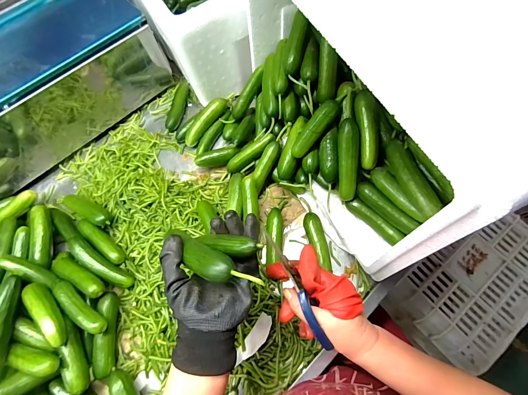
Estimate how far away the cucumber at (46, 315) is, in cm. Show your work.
Endpoints: (29, 284), (62, 345)
True span ≈ 9.8 cm
Span in pixels = √((62 − 29)² + (345 − 284)²) = 69 px
Focal length ≈ 270 px
Distance from the camera = focal length × true span / span in pixels = 270 × 9.8 / 69 = 38.3 cm
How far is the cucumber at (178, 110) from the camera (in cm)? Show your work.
Endpoints: (186, 82), (169, 132)
True span ≈ 11.6 cm
Span in pixels = √((186 − 169)² + (132 − 82)²) = 53 px
Distance from the camera = focal length × true span / span in pixels = 270 × 11.6 / 53 = 59.1 cm
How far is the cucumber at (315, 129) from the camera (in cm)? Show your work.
Endpoints: (336, 100), (293, 155)
True span ≈ 11.3 cm
Span in pixels = √((336 − 293)² + (155 − 100)²) = 70 px
Distance from the camera = focal length × true span / span in pixels = 270 × 11.3 / 70 = 43.6 cm
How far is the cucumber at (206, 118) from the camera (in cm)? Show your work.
Endpoints: (232, 94), (188, 146)
True span ≈ 13.9 cm
Span in pixels = √((232 − 188)² + (146 − 94)²) = 68 px
Distance from the camera = focal length × true span / span in pixels = 270 × 13.9 / 68 = 55.2 cm
